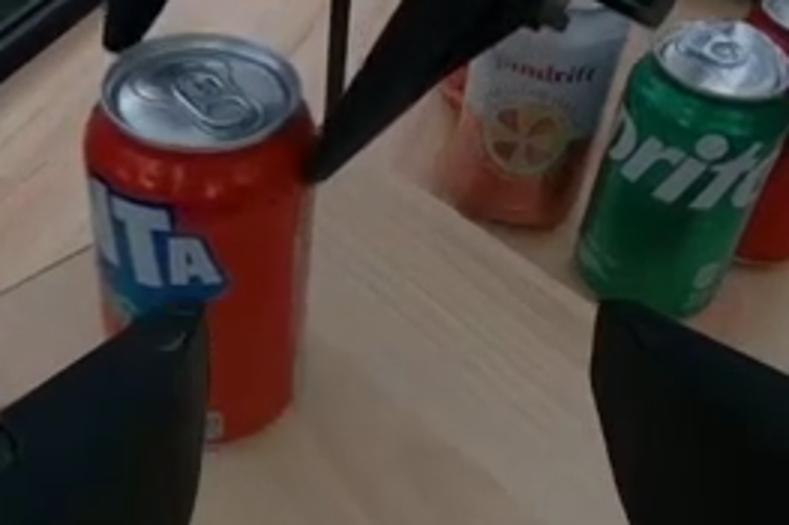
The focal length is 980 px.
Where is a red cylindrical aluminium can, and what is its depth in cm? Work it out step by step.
Location: (199, 142)
Opposite edges: (94, 238), (307, 238)
Apparent size = 307 - 94 = 213 px
Real size ≈ 6.0 cm
Depth = focal length * real size / apparent size = 980 * 6.0 / 213 = 27.6 cm
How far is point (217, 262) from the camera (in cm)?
26.7
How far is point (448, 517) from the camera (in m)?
0.313
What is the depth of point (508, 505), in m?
0.318
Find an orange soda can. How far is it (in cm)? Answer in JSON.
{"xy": [511, 166], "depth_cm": 46.1}
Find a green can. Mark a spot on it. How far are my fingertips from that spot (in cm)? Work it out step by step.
Where the fingertips would meet: pixel (411, 350), depth ≈ 11.0 cm
Green can: pixel (706, 115), depth ≈ 36.5 cm
Ahead = object depth - fingertip depth = 36.5 - 11.0 = 25.5 cm
Right of the fingertips ≈ 13.5 cm
Down from the fingertips ≈ -4.3 cm
Distance = sqrt(ahead^2 + right^2 + down^2) = sqrt(25.5^2 + 13.5^2 + (-4.3)^2) = 29.2 cm
